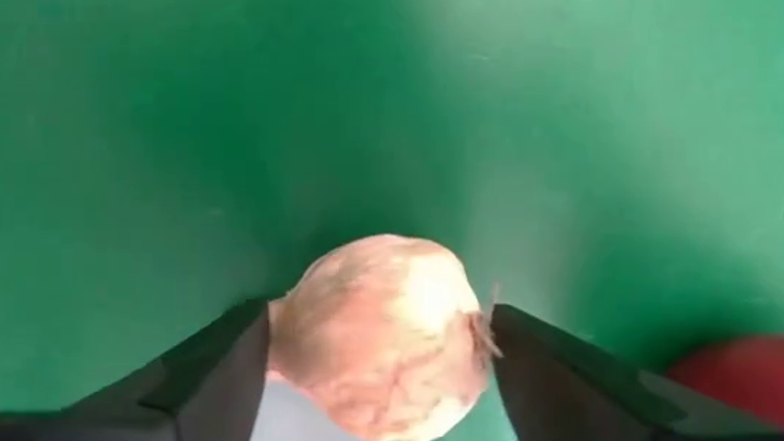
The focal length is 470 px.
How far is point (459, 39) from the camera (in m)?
0.094
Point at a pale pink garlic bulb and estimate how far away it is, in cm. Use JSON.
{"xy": [385, 349], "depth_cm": 9.6}
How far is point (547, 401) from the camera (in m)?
0.083
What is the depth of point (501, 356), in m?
0.100
